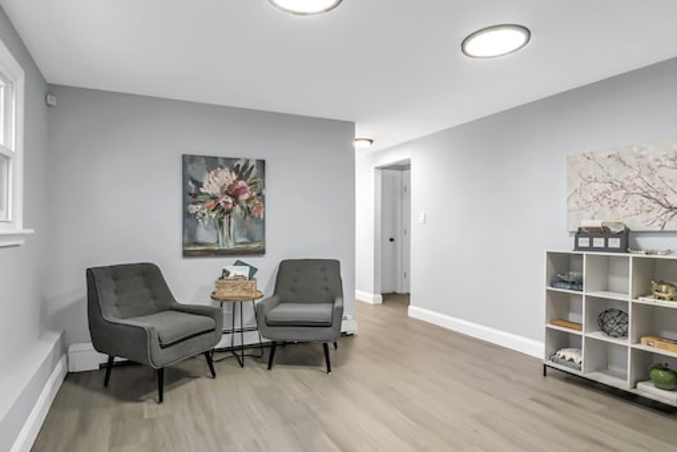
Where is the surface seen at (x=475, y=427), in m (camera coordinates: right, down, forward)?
(0.81, 1.19, 2.54)

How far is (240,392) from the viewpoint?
3.05m

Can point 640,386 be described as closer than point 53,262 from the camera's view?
Yes

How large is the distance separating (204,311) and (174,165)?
138 centimetres

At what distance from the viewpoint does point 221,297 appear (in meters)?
3.65

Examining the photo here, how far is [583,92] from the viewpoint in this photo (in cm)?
352

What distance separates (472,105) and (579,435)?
9.33ft

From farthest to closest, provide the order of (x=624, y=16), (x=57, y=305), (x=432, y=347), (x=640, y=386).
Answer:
(x=432, y=347), (x=57, y=305), (x=640, y=386), (x=624, y=16)

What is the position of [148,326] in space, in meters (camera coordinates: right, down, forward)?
(-1.27, 0.67, 2.83)

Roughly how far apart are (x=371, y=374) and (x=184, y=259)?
1946mm

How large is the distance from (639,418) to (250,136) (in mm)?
3755

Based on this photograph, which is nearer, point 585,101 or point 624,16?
point 624,16

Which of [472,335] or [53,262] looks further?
[472,335]

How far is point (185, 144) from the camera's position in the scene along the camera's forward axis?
391cm

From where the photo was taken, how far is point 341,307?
3.59 metres

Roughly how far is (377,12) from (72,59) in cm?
214

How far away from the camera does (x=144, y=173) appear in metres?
3.74

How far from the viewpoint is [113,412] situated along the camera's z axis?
106 inches

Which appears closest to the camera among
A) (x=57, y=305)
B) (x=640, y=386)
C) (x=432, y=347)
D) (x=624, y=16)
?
(x=624, y=16)

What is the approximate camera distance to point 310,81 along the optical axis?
11.1 ft

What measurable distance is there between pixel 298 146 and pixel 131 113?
5.17ft

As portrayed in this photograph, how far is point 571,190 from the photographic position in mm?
3595

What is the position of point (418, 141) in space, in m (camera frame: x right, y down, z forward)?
(1.01, -1.08, 5.47)
